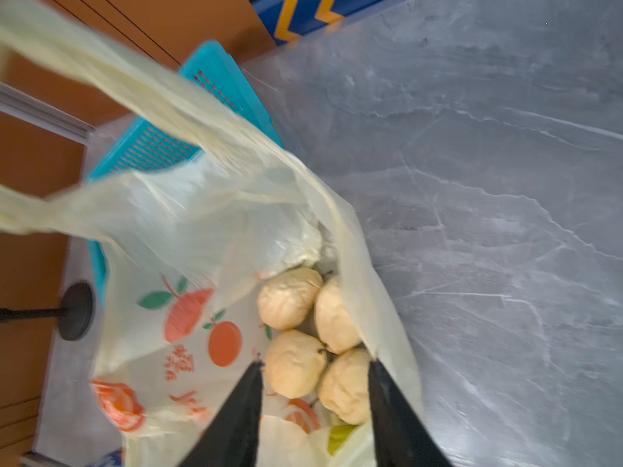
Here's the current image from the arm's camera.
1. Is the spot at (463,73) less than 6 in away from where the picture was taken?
No.
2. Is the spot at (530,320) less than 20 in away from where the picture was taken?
Yes.
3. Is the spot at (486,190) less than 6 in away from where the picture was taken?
No.
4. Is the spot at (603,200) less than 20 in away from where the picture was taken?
Yes.
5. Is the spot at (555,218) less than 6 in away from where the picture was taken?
No.
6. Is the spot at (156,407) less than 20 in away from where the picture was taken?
Yes.
